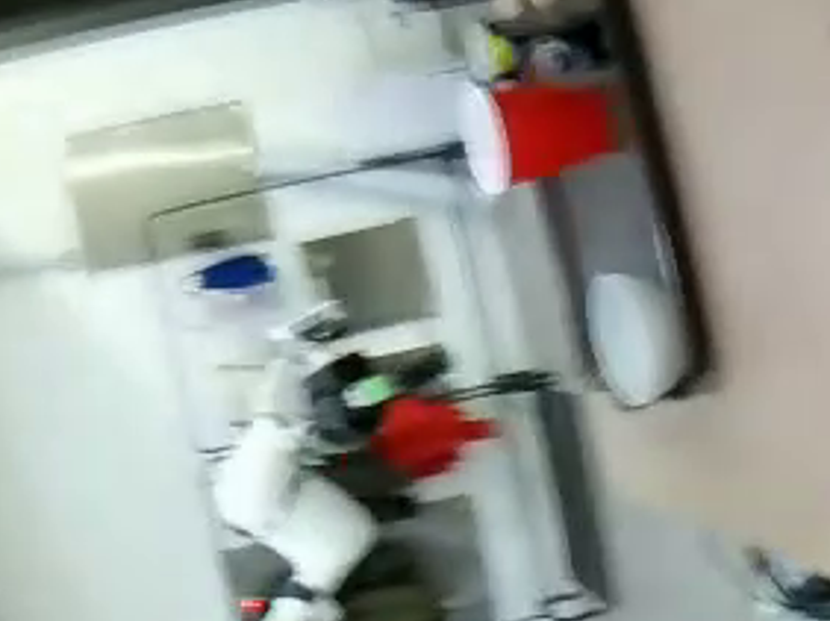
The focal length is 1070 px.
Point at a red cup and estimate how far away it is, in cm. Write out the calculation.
Position in the image: (528, 130)
Endpoints: (538, 83), (538, 178)
Apparent size = 178 − 83 = 95 px
Physical size ≈ 8.1 cm
Depth = focal length × physical size / apparent size = 1070 × 8.1 / 95 = 91.2 cm
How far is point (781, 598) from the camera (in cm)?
101.4
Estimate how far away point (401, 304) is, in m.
4.329
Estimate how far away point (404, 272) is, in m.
4.306
